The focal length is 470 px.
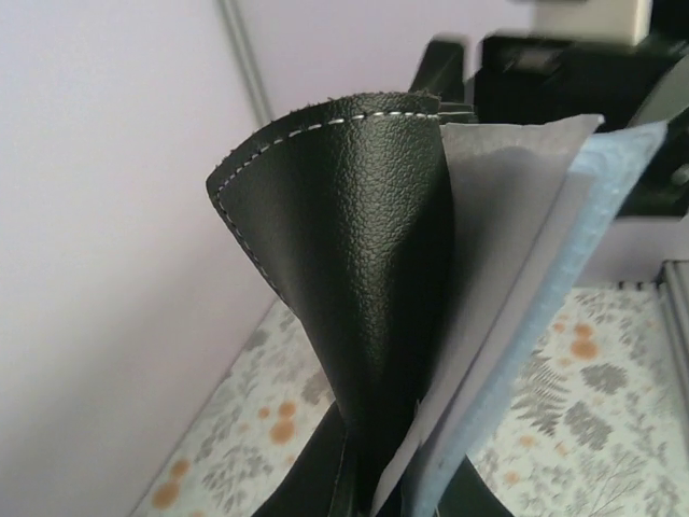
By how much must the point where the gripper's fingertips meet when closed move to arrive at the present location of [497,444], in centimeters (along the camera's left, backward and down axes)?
(-20.0, -52.3, 21.8)

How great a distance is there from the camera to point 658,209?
7.23 inches

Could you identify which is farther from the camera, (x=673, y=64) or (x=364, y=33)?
(x=364, y=33)

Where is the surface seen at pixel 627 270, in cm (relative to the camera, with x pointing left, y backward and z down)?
(-53.6, -84.5, 2.3)

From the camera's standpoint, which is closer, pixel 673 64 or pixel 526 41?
pixel 673 64

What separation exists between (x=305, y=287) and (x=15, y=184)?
1.825ft

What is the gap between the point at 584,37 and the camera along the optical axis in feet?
0.708

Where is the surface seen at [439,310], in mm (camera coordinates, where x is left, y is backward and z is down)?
(-17, -80, 9)

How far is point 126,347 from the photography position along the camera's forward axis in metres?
0.653

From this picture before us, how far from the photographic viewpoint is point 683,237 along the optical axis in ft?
2.539

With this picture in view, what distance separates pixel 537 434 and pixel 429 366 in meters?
0.630

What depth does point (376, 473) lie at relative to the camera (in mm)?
78

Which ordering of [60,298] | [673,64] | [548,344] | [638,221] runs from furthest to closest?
[638,221] → [548,344] → [60,298] → [673,64]

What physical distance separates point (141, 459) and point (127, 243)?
310 millimetres

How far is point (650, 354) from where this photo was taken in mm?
668

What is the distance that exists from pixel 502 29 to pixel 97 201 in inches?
24.26

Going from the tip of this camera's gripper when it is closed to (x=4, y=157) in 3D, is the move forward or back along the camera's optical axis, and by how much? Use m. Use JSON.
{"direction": "forward", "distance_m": 0.406}

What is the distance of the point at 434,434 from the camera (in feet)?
0.221

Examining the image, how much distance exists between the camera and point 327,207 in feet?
0.243

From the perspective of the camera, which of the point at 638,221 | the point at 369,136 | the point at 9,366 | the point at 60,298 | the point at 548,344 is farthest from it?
the point at 638,221

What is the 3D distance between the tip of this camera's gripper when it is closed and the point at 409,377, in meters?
0.022

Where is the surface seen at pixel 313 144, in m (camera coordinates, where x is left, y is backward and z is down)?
(0.005, -0.073, -0.018)

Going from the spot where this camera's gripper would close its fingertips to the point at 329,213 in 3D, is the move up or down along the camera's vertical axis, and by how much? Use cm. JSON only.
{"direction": "up", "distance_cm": 4.1}

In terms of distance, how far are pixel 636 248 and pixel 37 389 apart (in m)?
0.934

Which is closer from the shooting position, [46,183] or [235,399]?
[46,183]

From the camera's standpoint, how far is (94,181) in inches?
23.47

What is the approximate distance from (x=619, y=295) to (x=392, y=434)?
843 mm
